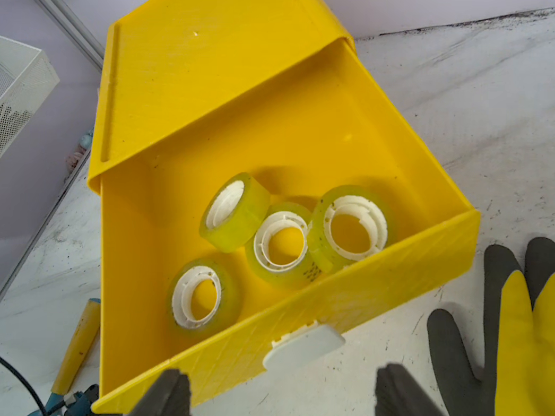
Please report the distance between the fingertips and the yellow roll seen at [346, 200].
120 mm away.
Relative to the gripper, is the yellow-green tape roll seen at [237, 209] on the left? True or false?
True.
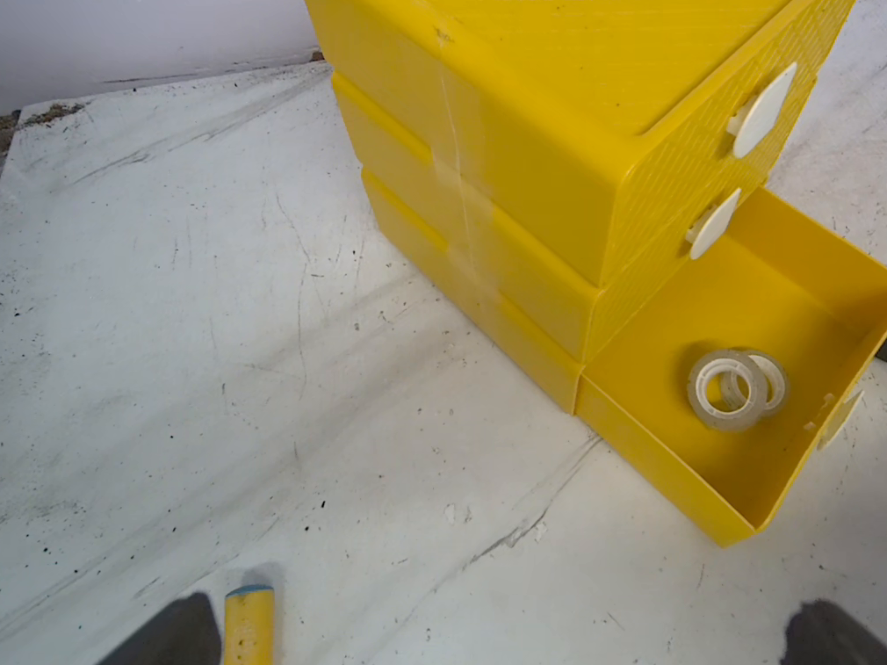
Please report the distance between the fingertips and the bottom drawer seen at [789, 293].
394 mm away.
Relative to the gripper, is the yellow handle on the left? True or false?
True.
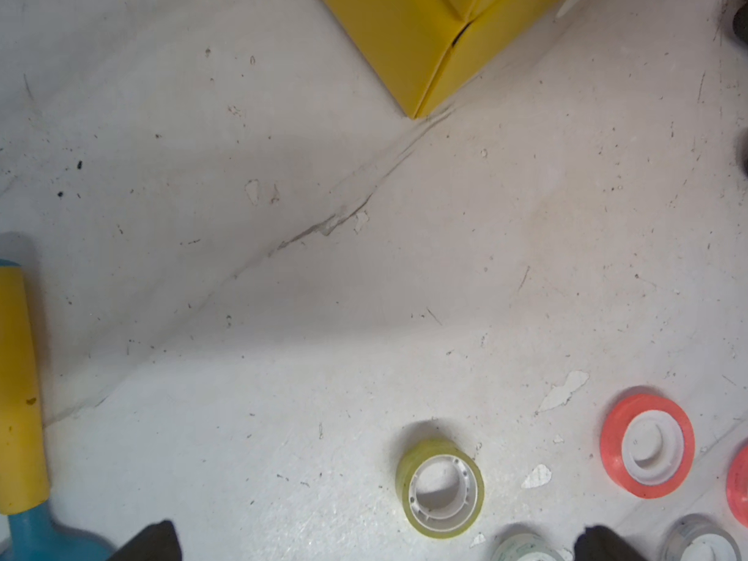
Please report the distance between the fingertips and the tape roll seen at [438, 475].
134 mm away.
